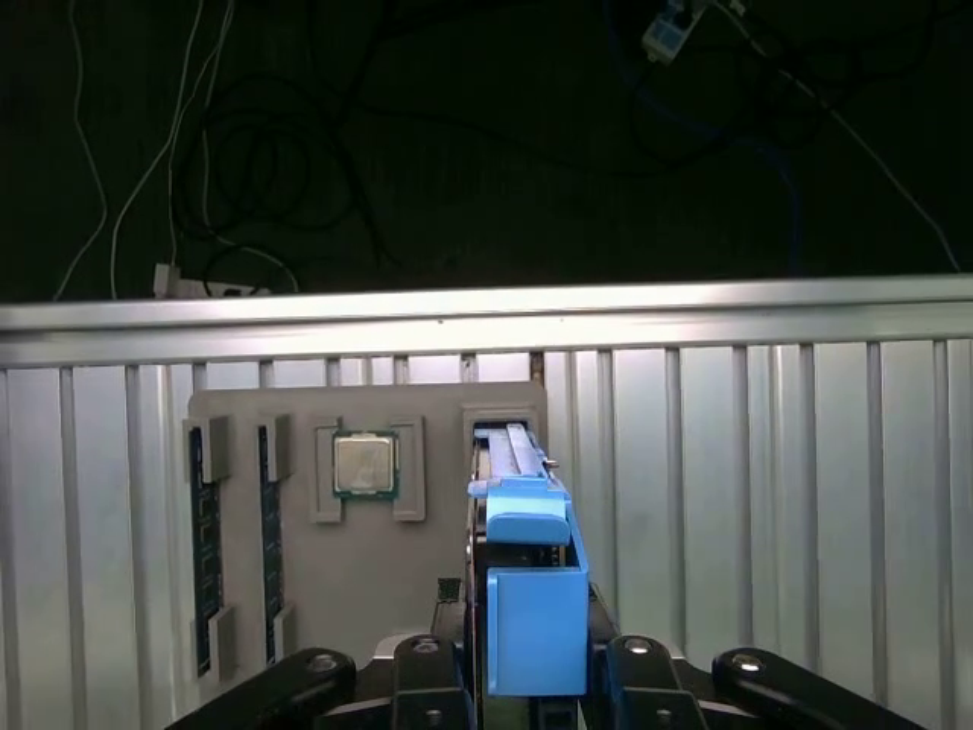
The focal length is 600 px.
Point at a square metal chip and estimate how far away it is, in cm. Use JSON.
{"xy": [367, 464], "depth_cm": 33.4}
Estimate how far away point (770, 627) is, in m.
0.355
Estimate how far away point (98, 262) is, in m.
1.201
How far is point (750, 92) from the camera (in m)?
1.186
